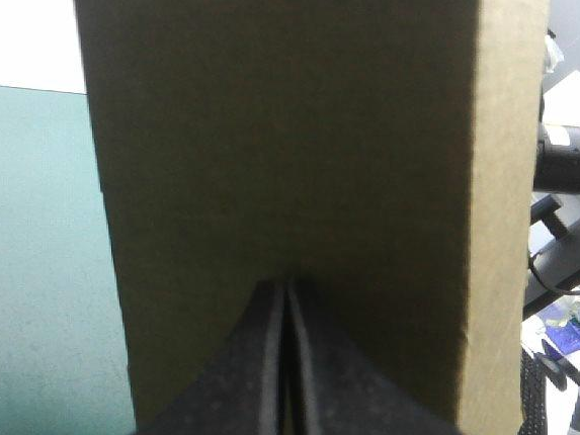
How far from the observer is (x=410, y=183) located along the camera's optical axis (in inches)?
4.12

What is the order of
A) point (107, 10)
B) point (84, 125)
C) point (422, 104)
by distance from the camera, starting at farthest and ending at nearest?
point (84, 125)
point (107, 10)
point (422, 104)

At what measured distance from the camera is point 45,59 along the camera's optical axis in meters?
0.729

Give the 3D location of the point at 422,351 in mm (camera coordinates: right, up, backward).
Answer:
(30, -30, -116)

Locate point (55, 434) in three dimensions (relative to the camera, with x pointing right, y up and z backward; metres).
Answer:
(-0.202, -0.186, -0.444)

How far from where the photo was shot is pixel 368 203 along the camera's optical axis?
4.35 inches

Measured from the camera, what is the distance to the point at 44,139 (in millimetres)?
636

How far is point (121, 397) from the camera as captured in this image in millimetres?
505

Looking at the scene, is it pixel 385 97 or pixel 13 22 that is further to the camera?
pixel 13 22

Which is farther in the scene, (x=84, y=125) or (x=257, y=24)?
(x=84, y=125)

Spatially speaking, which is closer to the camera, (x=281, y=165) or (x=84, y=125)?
(x=281, y=165)

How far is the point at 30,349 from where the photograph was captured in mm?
472

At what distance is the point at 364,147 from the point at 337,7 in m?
0.029

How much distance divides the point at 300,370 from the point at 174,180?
0.238 feet

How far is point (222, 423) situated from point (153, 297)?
9.8 cm

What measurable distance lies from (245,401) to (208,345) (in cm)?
8.2

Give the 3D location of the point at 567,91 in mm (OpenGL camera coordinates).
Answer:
(1233, 564, -2243)

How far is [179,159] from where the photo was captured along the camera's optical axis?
13.5 cm

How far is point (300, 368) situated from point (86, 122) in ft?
2.311

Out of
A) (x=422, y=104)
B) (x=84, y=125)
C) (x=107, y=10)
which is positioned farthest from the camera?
(x=84, y=125)

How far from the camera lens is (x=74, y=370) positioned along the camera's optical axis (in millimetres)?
488

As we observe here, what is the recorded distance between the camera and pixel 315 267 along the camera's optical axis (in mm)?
122
